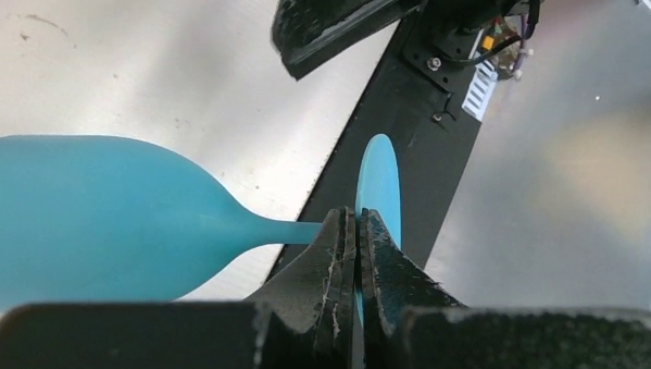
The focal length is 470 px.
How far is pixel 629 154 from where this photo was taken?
1.949ft

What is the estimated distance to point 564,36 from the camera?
570 millimetres

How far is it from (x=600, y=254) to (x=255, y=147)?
435 millimetres

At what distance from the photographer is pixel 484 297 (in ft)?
1.537

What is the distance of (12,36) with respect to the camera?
1.093ft

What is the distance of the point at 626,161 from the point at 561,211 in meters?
0.151

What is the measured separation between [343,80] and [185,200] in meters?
0.295

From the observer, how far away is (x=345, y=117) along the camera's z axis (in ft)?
1.402

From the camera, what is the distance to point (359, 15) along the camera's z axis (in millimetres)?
162

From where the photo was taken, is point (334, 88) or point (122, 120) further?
point (334, 88)

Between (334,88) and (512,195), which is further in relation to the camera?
(512,195)

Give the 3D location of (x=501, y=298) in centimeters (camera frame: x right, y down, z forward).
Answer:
(18.2, 11.7, 47.7)

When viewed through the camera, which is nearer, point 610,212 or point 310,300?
point 310,300

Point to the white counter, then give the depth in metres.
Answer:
(114, 37), 0.359 metres

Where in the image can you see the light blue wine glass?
[71, 223]

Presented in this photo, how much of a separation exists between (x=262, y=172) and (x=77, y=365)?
0.361 meters

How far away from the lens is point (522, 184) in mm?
508

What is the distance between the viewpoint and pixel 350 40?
25.4 cm

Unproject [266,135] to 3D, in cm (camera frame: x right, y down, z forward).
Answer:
(-4.8, -4.1, 39.6)
